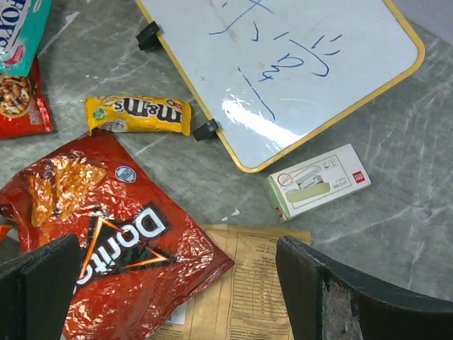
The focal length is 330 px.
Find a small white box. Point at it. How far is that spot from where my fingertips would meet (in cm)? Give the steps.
Where the fingertips would meet: pixel (183, 238), depth ≈ 14.9 cm
Small white box: pixel (333, 175), depth ≈ 38.1 cm
Forward = object depth - fingertip depth = 38.1 - 14.9 = 23.2 cm
Right of the fingertips ≈ 16.7 cm
Down from the fingertips ≈ -4.6 cm
Straight-line distance = sqrt(forward^2 + right^2 + down^2) = sqrt(23.2^2 + 16.7^2 + (-4.6)^2) = 29.0 cm
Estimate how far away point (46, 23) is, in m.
0.425
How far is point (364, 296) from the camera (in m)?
0.079
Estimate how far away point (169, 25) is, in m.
0.408
